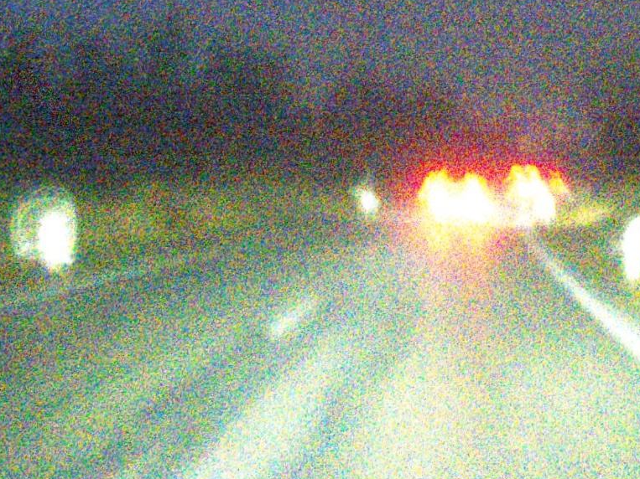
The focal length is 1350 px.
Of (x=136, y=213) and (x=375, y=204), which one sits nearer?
(x=136, y=213)

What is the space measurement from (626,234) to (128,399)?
13148mm

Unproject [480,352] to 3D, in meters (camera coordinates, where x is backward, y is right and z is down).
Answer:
(-12.52, 1.49, 1.01)

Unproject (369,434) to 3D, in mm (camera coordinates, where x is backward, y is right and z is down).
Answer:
(-8245, 304, 1121)

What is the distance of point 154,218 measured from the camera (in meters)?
38.7

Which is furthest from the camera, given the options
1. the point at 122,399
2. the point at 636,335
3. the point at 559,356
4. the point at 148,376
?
the point at 636,335

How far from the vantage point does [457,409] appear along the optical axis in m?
9.10

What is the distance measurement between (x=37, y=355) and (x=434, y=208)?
108 feet

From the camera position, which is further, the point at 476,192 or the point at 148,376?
the point at 476,192

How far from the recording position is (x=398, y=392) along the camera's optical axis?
10.2 metres

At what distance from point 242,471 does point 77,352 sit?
203 inches

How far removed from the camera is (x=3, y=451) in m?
7.86

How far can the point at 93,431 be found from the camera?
8.50 meters

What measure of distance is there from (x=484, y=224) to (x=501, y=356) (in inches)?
1295

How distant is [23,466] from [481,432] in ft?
8.64

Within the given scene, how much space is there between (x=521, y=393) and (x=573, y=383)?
0.67 metres

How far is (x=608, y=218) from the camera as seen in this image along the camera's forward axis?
21.4 metres

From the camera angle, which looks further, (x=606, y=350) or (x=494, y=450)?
(x=606, y=350)

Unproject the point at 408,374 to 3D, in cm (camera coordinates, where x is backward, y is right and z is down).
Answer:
(-1083, 71, 103)

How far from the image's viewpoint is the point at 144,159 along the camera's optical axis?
156ft

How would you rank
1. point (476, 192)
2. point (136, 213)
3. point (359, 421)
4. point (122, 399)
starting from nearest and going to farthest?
point (359, 421)
point (122, 399)
point (136, 213)
point (476, 192)

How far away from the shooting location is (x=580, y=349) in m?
12.7

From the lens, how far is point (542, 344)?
529 inches
